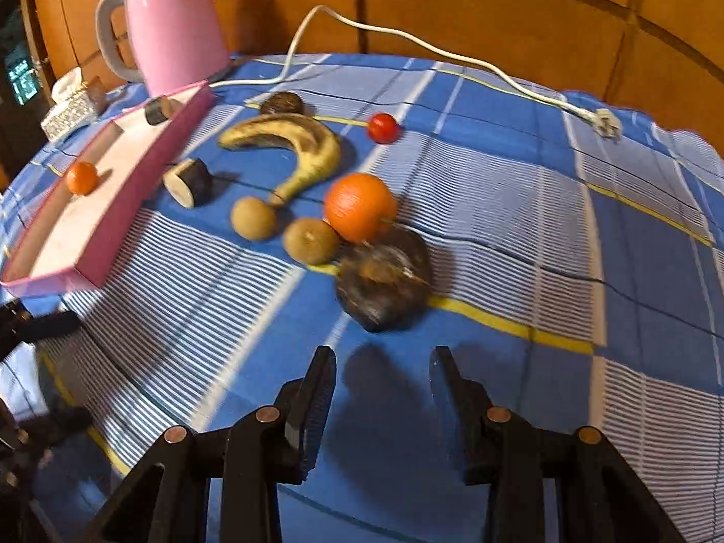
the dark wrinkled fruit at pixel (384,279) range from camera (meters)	0.137
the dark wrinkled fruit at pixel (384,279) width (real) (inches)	1.8
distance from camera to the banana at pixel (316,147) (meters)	0.208
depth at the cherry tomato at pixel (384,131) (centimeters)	23.3
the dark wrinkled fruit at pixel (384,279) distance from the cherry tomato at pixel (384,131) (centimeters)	14.9
